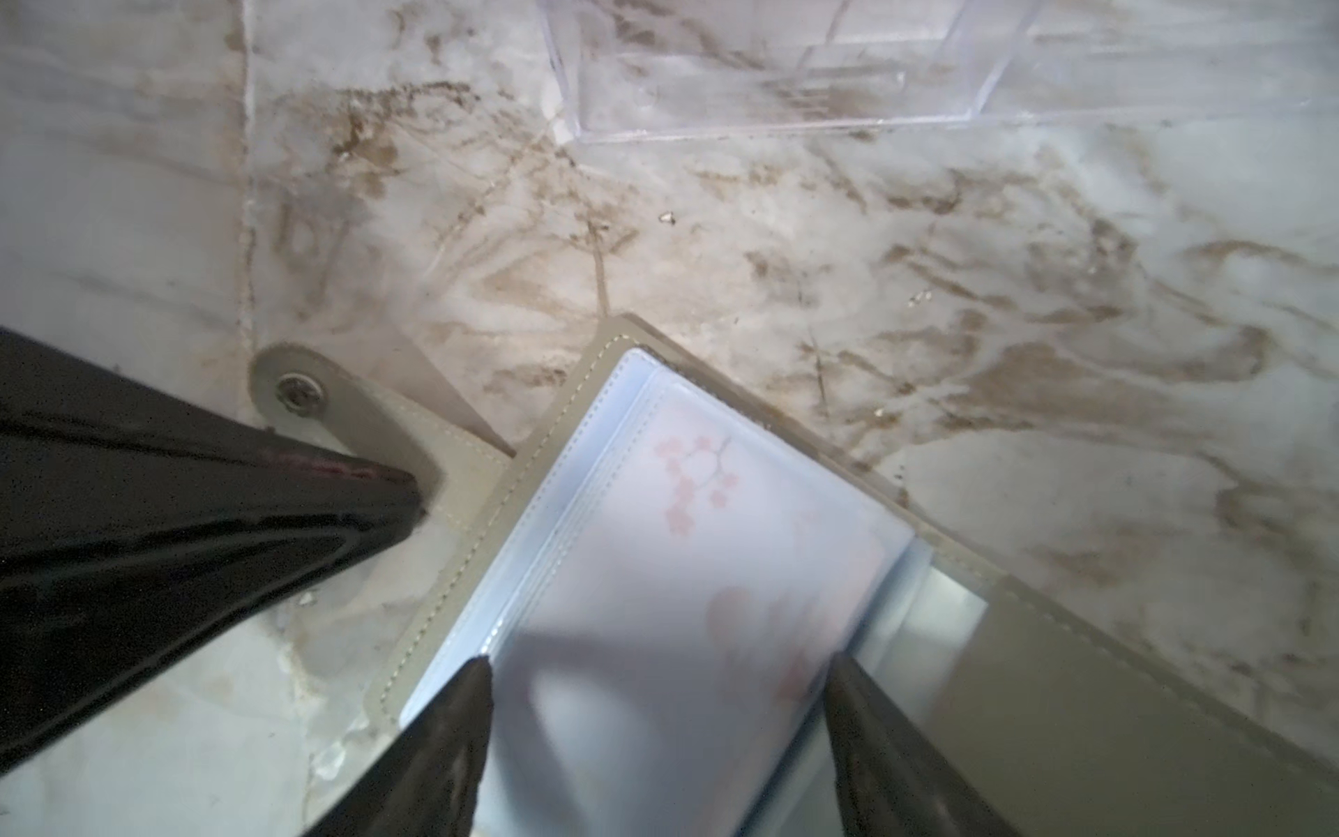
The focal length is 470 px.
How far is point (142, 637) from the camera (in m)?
0.083
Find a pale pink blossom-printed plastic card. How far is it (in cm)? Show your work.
Position in the image: (690, 568)
Opposite edges: (499, 552), (795, 733)
Size in the image = sqrt((795 - 499)^2 + (733 - 552)^2) = 347 px
Physical size: about 7.1 cm
Distance = focal length * physical size / size in the image = 470 * 7.1 / 347 = 9.6 cm
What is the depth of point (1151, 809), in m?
0.094
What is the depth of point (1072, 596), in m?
0.102
